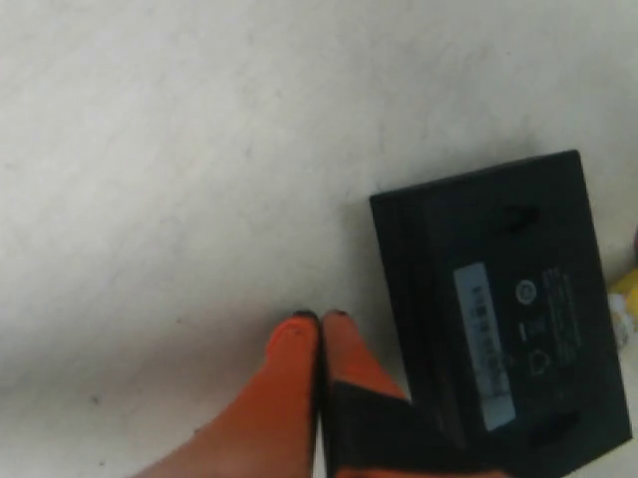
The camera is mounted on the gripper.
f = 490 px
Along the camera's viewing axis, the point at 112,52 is 11.8 cm out.
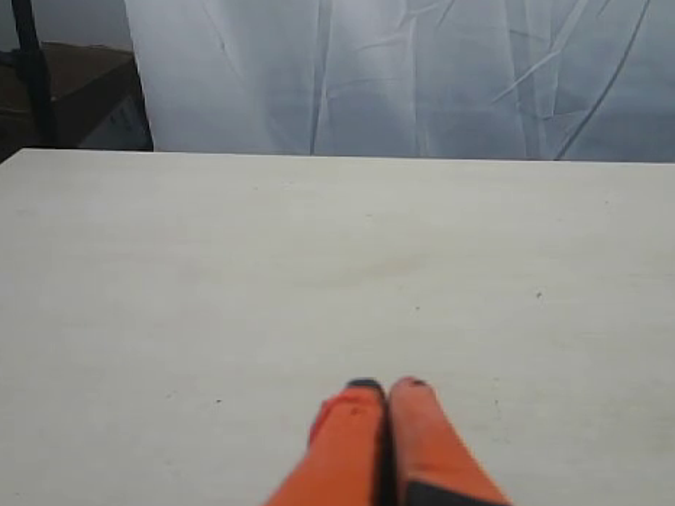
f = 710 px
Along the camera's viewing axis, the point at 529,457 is 36.3 cm out.
